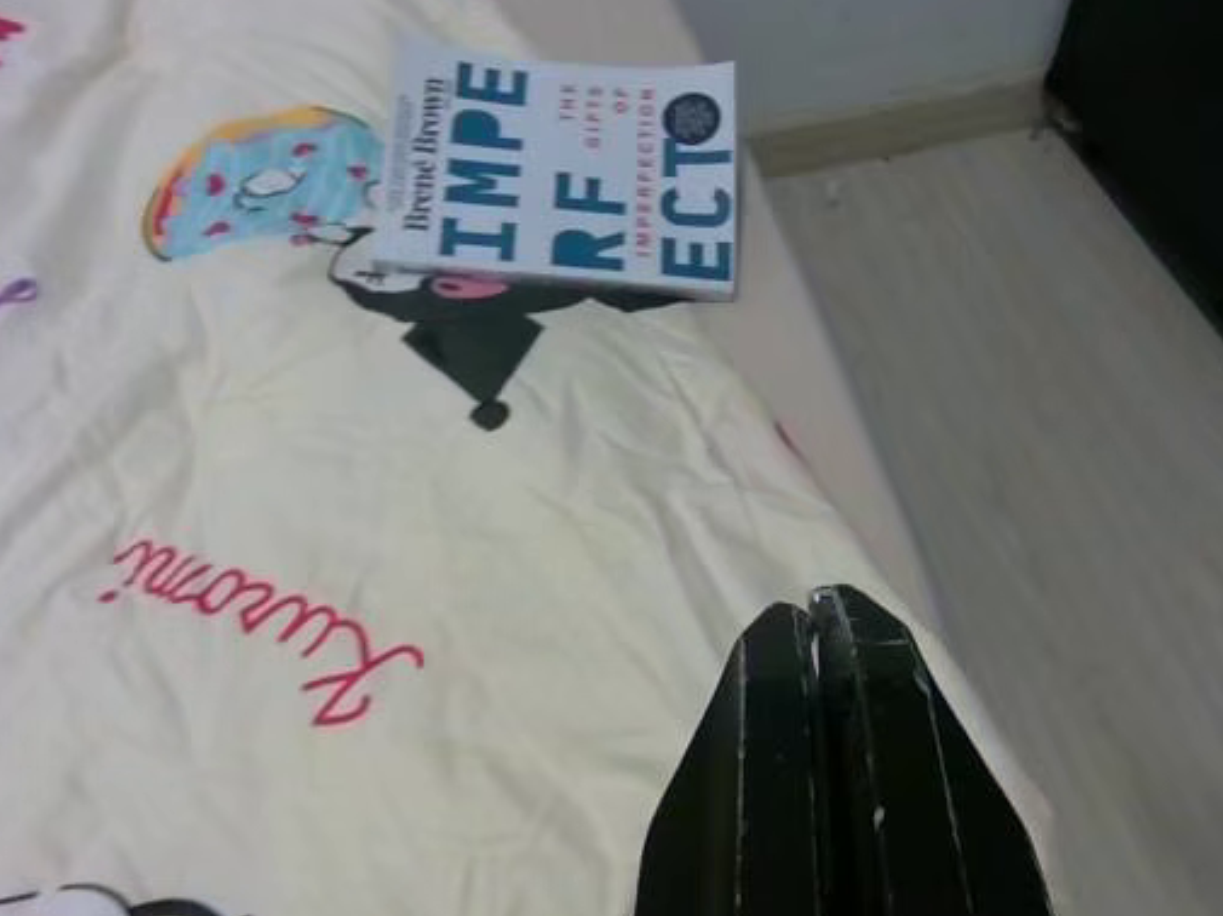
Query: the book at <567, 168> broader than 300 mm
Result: no
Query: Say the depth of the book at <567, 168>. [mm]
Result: 561 mm
